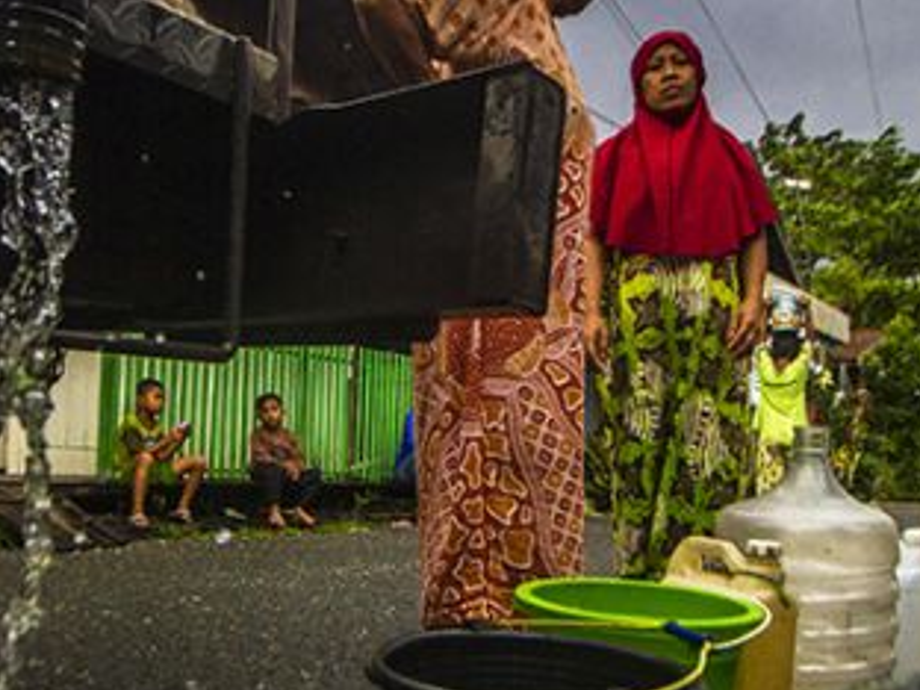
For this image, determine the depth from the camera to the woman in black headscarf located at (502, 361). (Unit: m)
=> 2.10 m
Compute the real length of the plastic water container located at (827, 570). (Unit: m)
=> 0.46 m
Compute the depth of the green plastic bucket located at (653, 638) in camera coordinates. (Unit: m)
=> 1.64 m
